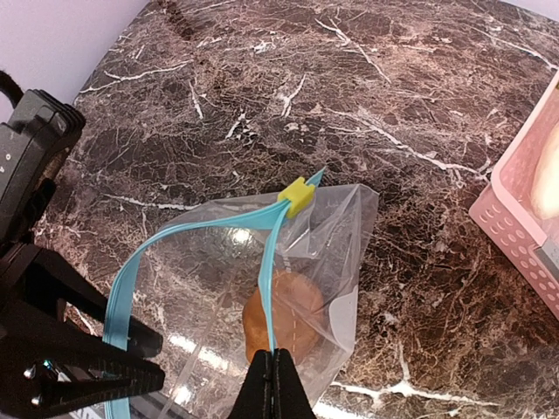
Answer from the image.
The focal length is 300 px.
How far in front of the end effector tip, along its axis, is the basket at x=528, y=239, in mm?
~80 millimetres
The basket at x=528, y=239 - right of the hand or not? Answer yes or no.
yes
